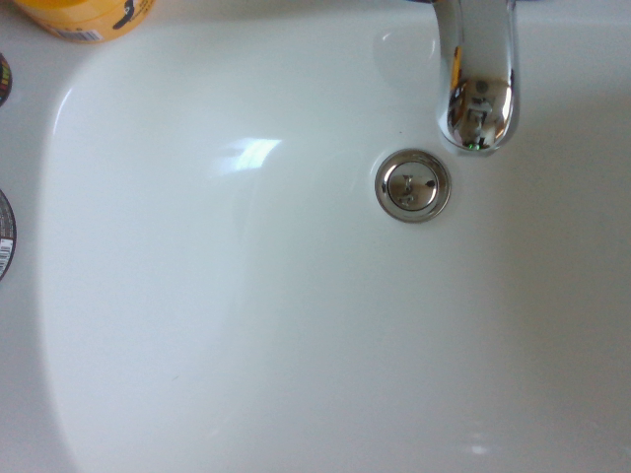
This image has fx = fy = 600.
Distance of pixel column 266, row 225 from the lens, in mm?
Looks like 373 millimetres.
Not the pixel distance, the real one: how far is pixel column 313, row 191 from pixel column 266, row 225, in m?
About 0.036 metres.
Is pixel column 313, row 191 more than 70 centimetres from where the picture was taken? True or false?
False
